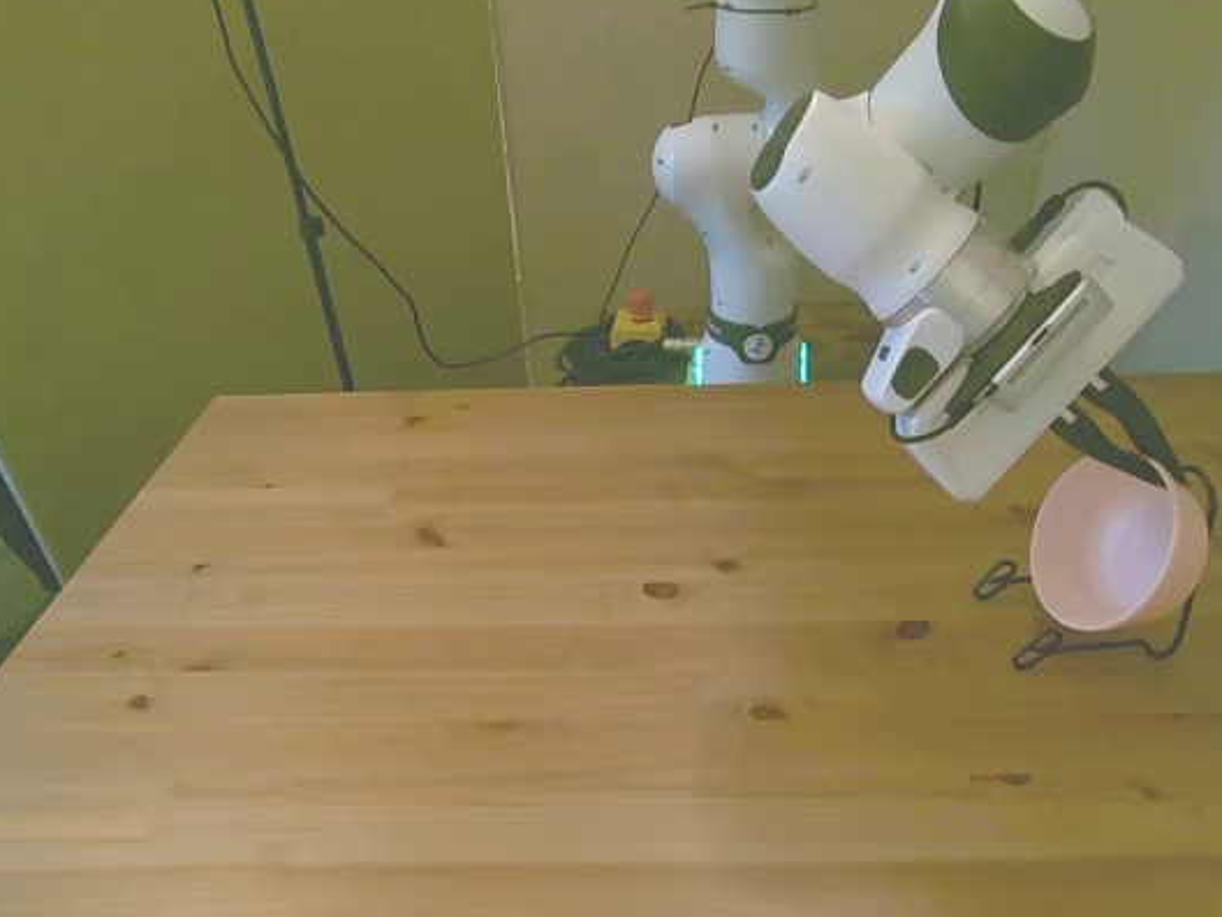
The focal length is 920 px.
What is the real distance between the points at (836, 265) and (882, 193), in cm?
5.0
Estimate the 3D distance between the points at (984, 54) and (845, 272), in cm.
13.9
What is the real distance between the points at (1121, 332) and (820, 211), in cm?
20.3
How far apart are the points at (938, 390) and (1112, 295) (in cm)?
11.9
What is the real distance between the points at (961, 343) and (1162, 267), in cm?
13.2
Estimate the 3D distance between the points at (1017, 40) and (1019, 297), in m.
0.146
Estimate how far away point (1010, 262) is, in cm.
54.9
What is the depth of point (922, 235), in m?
0.544
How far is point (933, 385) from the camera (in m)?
0.573
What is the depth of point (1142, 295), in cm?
56.1
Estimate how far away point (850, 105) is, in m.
0.595
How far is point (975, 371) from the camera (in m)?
0.576
